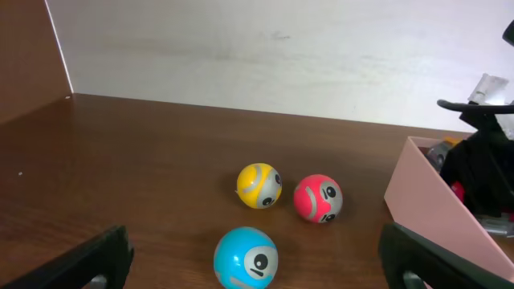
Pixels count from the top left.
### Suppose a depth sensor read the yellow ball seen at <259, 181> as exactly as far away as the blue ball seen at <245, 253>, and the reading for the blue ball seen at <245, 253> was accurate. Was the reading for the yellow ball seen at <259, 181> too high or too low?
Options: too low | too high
too low

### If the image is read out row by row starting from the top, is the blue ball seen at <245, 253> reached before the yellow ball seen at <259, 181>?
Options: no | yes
no

